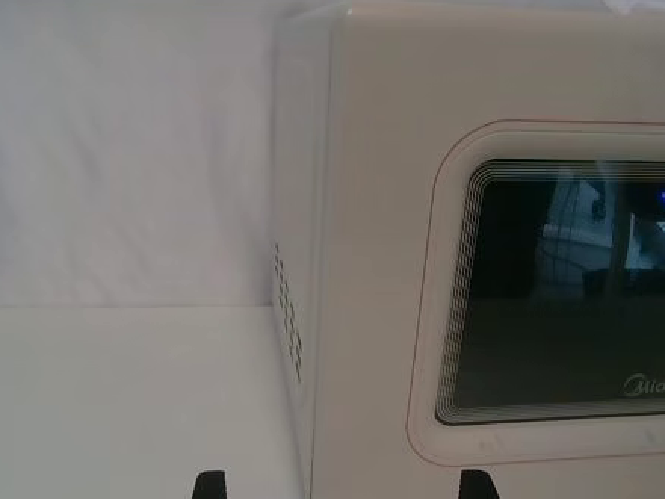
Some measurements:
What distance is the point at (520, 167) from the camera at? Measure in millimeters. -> 232 mm
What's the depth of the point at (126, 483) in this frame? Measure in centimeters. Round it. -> 34 cm
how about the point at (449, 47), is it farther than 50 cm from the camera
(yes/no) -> no
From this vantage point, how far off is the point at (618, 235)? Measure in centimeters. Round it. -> 25 cm
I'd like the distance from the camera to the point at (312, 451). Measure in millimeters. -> 281 mm
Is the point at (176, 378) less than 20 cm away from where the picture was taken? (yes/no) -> no
